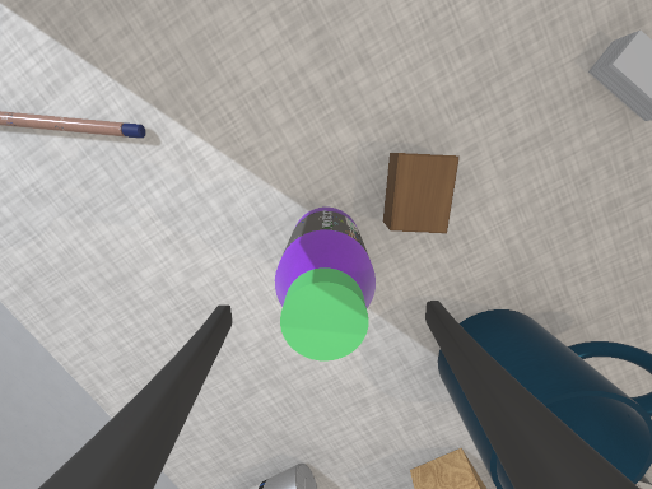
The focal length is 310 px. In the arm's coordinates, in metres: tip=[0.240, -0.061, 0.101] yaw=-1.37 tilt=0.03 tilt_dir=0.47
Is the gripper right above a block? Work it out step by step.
Block: at (419, 192)
Going straight down, the gripper lands at: (328, 282)
Error right in the image ≈ 0.051 m
Error up in the image ≈ 0.038 m
Image right, in the arm's axes = (cos(yaw), sin(yaw)) = (cos(-1.37), sin(-1.37)) = (0.199, -0.980)
Image up, in the arm's axes = (-sin(yaw), cos(yaw)) = (0.980, 0.199)
Move = error right * image right + error up * image up = 0.051 * (0.199, -0.980) + 0.038 * (0.980, 0.199) = (0.047, -0.042) m
Target = tip + move = (0.240, -0.061) + (0.047, -0.042) = (0.287, -0.103) m
Distance to move = sqrt(0.047^2 + (-0.042)^2) = 0.063 m
Lined up (within 0.02 m)? 0.063 >= 0.02, so no
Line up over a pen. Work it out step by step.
Pen: at (71, 125)
Going straight down, the gripper lands at: (328, 282)
Error right in the image ≈ -0.146 m
Error up in the image ≈ 0.078 m
Image right, in the arm's axes = (cos(yaw), sin(yaw)) = (cos(-1.37), sin(-1.37)) = (0.199, -0.980)
Image up, in the arm's axes = (-sin(yaw), cos(yaw)) = (0.980, 0.199)
Move = error right * image right + error up * image up = -0.146 * (0.199, -0.980) + 0.078 * (0.980, 0.199) = (0.047, 0.159) m
Target = tip + move = (0.240, -0.061) + (0.047, 0.159) = (0.287, 0.098) m
Distance to move = sqrt(0.047^2 + 0.159^2) = 0.166 m
Lined up before moving (within 0.02 m)? 0.166 >= 0.02, so no
